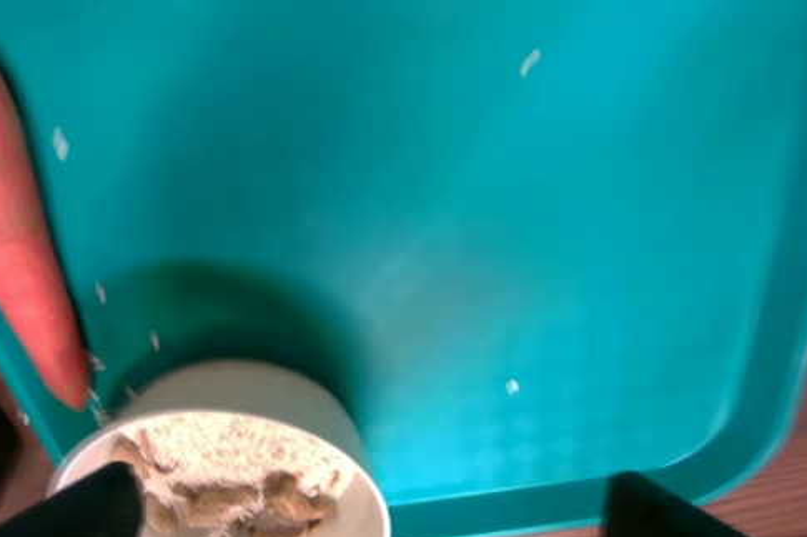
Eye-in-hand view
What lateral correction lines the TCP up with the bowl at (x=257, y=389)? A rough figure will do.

Left by 40 millimeters

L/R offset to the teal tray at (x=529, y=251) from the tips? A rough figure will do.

Right by 57 millimeters

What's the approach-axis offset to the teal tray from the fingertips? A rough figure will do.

Approx. 114 millimeters

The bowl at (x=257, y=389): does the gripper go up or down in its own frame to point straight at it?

Down

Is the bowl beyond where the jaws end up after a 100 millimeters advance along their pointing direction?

No

